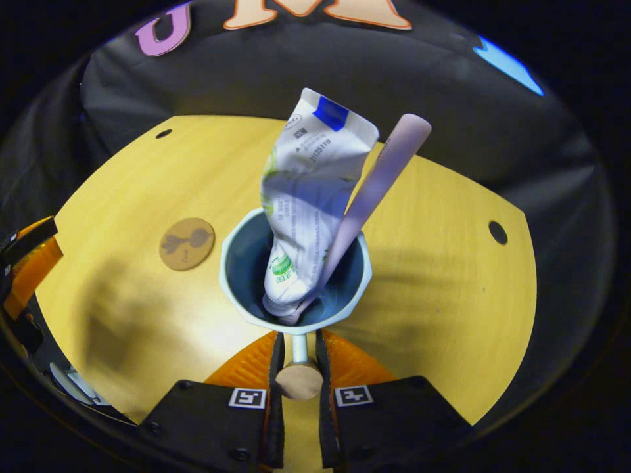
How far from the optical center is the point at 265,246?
0.435 ft

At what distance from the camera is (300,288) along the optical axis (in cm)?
10.5

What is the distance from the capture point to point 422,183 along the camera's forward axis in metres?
0.326

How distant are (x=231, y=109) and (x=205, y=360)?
1.963 ft

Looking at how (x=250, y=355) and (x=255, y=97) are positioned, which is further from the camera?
(x=255, y=97)

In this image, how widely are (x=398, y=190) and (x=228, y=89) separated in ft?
1.540

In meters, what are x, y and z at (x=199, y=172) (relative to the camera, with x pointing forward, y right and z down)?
(0.327, -0.208, -0.135)

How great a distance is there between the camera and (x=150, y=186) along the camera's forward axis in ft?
1.001

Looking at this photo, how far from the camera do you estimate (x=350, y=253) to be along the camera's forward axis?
119 millimetres

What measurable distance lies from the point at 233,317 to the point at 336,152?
21.2 cm

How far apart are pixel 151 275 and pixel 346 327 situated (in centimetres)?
25.8

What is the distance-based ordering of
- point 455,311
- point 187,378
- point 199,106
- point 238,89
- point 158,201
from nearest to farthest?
point 187,378 → point 455,311 → point 158,201 → point 238,89 → point 199,106

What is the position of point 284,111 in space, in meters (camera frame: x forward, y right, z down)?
(0.403, -0.065, -0.328)

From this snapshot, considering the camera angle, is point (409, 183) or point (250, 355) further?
point (409, 183)

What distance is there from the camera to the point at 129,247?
0.233m

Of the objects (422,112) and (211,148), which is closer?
(422,112)

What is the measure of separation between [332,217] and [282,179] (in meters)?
0.029

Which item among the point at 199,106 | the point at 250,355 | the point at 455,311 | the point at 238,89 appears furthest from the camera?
the point at 199,106

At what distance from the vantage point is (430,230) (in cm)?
27.0

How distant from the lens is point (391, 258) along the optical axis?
0.803 feet

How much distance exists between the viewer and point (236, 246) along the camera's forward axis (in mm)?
109

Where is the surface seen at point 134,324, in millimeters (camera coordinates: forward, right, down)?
(174, -234, 130)

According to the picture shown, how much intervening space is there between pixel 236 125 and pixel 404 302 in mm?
530
